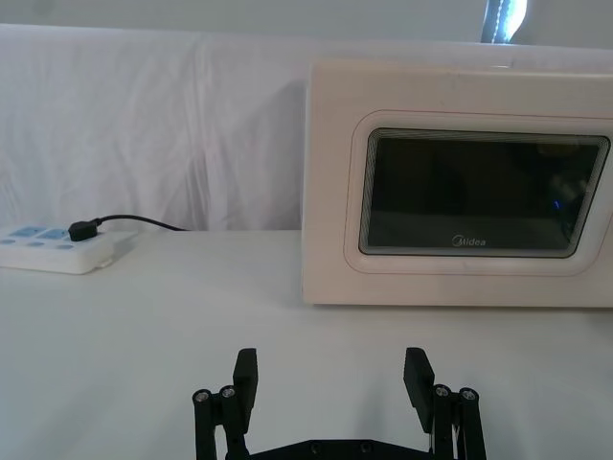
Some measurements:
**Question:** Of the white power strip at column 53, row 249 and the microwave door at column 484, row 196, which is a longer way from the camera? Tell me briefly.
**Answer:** The white power strip, I'd say.

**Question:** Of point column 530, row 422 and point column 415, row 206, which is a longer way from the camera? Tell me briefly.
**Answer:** Point column 415, row 206, I'd say.

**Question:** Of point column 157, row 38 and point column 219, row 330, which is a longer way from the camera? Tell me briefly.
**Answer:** Point column 157, row 38, I'd say.

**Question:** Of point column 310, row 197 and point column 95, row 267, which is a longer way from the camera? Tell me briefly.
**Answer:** Point column 95, row 267, I'd say.

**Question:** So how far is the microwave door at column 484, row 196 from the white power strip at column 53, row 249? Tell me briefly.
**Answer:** Somewhere around 20.2 inches.

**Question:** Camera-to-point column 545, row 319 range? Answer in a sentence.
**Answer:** The camera is 16.0 inches from point column 545, row 319.

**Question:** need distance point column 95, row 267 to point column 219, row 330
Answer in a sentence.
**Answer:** I get 9.2 inches.

